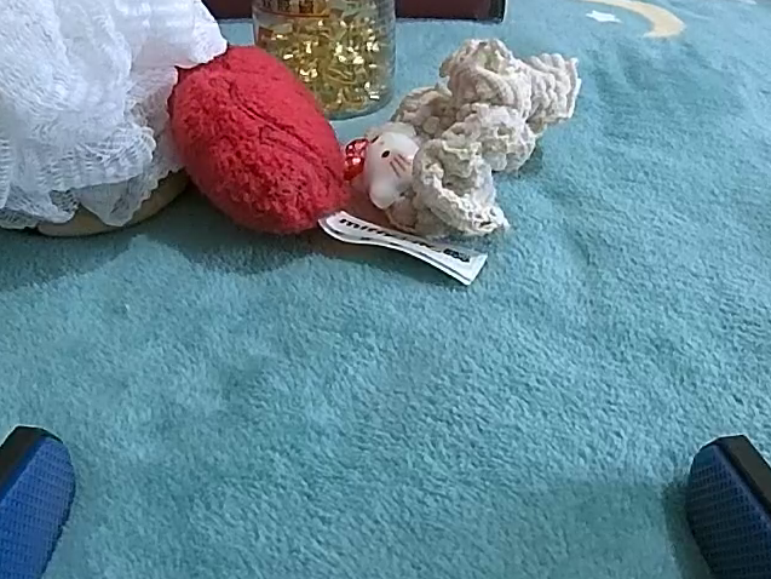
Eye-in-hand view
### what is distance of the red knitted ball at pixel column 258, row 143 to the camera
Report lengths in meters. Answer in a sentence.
The estimated depth of the red knitted ball at pixel column 258, row 143 from the camera is 0.147 meters.

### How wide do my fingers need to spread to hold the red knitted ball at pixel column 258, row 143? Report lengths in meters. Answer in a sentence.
The red knitted ball at pixel column 258, row 143 is roughly 0.030 meters across.

